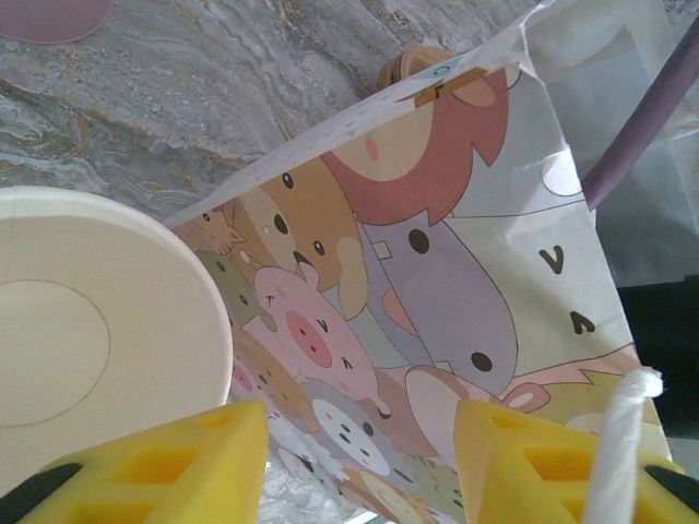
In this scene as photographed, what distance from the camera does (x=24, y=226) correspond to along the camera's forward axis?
4.57 inches

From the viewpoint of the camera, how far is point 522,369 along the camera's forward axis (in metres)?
0.111

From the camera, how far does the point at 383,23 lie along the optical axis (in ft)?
1.507

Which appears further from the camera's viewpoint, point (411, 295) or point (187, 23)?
point (187, 23)

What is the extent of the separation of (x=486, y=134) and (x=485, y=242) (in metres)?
0.026

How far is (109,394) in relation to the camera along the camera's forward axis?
0.185m

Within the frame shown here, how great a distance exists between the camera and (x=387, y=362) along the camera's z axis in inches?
6.07

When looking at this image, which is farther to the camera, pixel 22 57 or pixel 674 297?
pixel 22 57

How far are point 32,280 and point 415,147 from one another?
178 millimetres

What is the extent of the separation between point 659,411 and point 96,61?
35.1 cm

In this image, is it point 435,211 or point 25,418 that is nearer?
point 435,211

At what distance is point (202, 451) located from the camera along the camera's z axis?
6.8 cm

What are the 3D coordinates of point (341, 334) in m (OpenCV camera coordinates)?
(-0.005, 0.028, 0.165)

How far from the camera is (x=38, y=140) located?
250 millimetres

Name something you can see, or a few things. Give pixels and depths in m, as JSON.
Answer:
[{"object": "white paper cup", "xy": [98, 328], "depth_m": 0.197}]

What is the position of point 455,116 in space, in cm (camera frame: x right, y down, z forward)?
(2.1, -3.0, 8.8)

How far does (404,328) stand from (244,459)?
0.072 metres

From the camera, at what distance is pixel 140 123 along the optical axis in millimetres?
288
